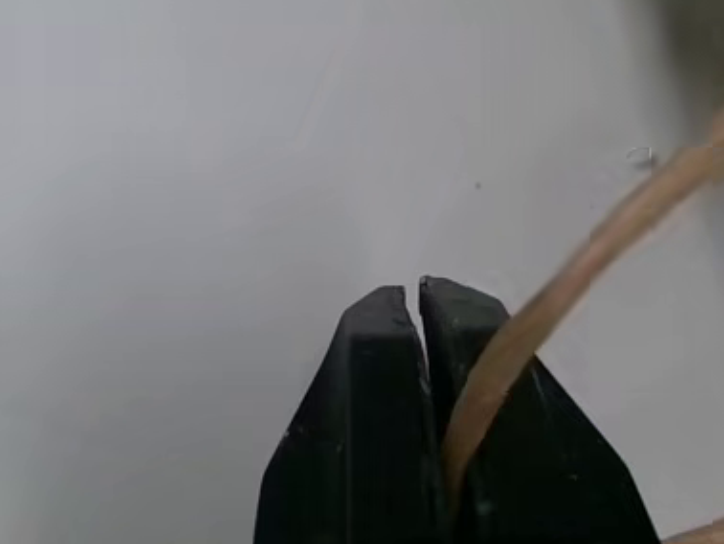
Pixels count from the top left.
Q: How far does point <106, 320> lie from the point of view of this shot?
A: ~4.3 inches
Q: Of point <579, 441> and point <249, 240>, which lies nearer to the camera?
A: point <579, 441>
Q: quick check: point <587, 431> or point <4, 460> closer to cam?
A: point <587, 431>
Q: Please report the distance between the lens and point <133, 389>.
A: ~4.3 inches
